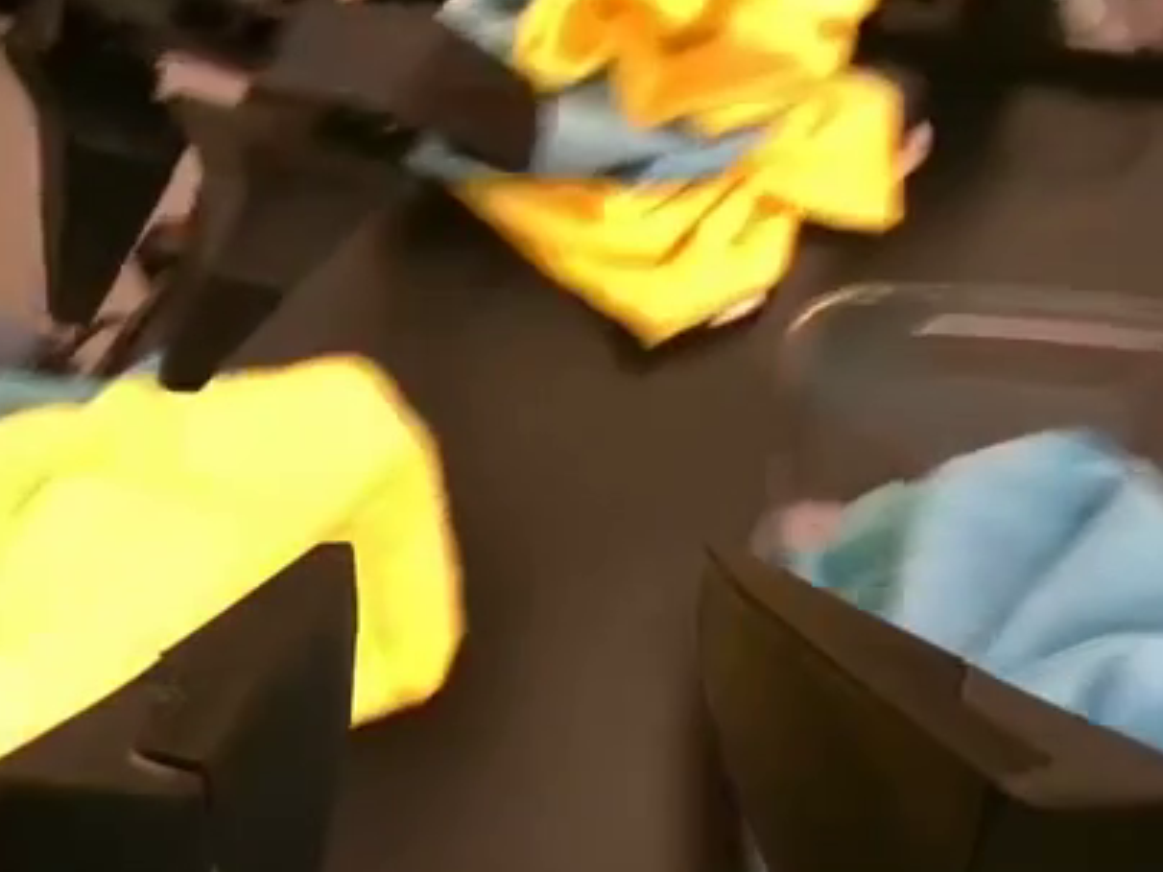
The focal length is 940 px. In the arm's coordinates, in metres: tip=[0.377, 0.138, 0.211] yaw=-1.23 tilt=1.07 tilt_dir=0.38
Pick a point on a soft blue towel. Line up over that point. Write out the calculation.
Soft blue towel: at (1040, 559)
Where the gripper would land: below the image
Gap right in the image ≈ 0.131 m
Gap up in the image ≈ 0.068 m
Image right, in the arm's axes = (cos(yaw), sin(yaw)) = (cos(-1.23), sin(-1.23)) = (0.334, -0.942)
Image up, in the arm's axes = (-sin(yaw), cos(yaw)) = (0.942, 0.334)
Move = gap right × image right + gap up × image up = 0.131 × (0.334, -0.942) + 0.068 × (0.942, 0.334) = (0.108, -0.101) m
Goal = tip + move = (0.377, 0.138) + (0.108, -0.101) = (0.485, 0.037) m
Length of the move = √(0.108² + (-0.101)²) = 0.148 m
Lined up to begin with (within 0.02 m)? 0.148 ≥ 0.02, so no
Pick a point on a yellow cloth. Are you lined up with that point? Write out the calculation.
Yellow cloth: at (82, 528)
Where the gripper would land: below the image
Gap right in the image ≈ -0.142 m
Gap up in the image ≈ 0.115 m
Image right, in the arm's axes = (cos(yaw), sin(yaw)) = (cos(-1.23), sin(-1.23)) = (0.334, -0.942)
Image up, in the arm's axes = (-sin(yaw), cos(yaw)) = (0.942, 0.334)
Move = gap right × image right + gap up × image up = -0.142 × (0.334, -0.942) + 0.115 × (0.942, 0.334) = (0.061, 0.172) m
Goal = tip + move = (0.377, 0.138) + (0.061, 0.172) = (0.438, 0.310) m
Length of the move = √(0.061² + 0.172²) = 0.182 m
Lined up (within 0.02 m)? 0.182 ≥ 0.02, so no
